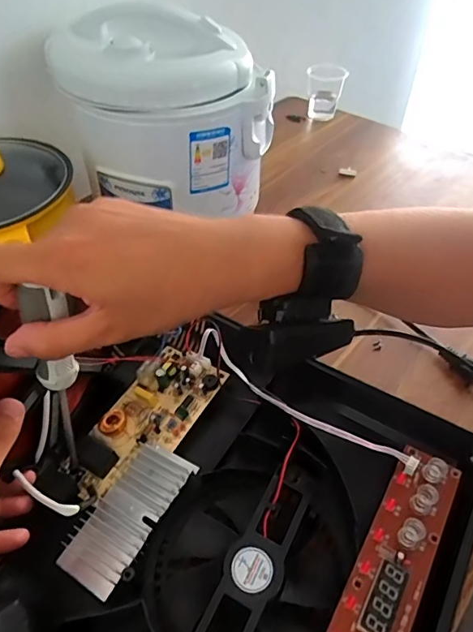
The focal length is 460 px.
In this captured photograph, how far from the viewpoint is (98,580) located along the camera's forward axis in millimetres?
293

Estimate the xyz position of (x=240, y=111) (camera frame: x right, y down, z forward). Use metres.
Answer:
(0.004, -0.202, 0.457)

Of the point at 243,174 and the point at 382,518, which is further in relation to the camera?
the point at 243,174

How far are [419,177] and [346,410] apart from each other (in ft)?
1.57

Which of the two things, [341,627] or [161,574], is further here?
[161,574]

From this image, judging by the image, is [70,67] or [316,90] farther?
[316,90]

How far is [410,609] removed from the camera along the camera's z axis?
27.1cm

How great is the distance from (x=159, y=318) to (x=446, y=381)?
323 mm

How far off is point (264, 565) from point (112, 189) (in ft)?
1.28

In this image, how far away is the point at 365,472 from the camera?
0.36 m

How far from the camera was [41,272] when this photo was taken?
0.708 feet

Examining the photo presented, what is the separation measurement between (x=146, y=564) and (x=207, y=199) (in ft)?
1.14

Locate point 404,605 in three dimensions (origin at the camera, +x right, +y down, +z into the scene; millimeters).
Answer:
(97, 168, 271)

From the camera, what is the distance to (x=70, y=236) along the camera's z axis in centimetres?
21.8

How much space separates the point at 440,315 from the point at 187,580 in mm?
243

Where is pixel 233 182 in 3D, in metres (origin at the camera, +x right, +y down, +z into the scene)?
(-0.004, -0.146, 0.508)

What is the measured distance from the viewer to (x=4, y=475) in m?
0.32

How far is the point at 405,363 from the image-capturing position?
0.45 m

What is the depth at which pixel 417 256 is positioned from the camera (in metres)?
0.31

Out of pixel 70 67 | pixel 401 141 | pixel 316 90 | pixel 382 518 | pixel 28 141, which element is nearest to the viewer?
pixel 382 518

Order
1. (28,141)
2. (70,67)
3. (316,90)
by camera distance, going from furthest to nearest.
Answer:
1. (316,90)
2. (28,141)
3. (70,67)

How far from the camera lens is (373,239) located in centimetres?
29.3

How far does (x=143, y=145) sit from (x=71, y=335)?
0.905ft
